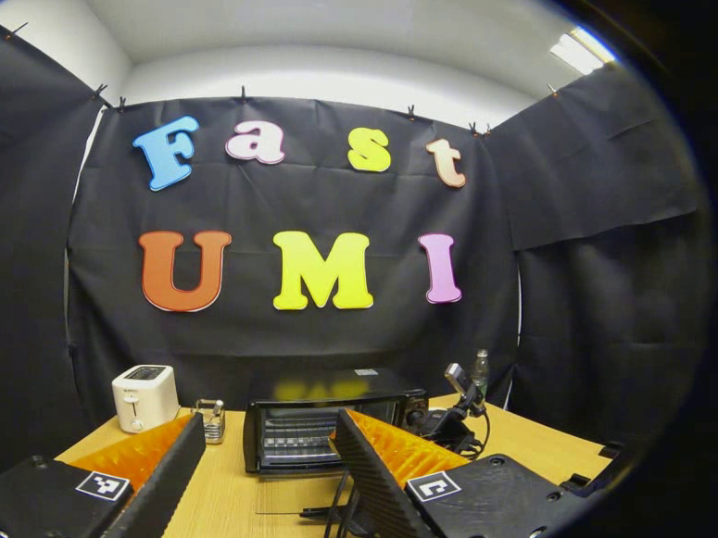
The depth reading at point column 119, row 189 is 728mm.
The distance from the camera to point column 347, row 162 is 1046mm.
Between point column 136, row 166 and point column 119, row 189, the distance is 117mm.
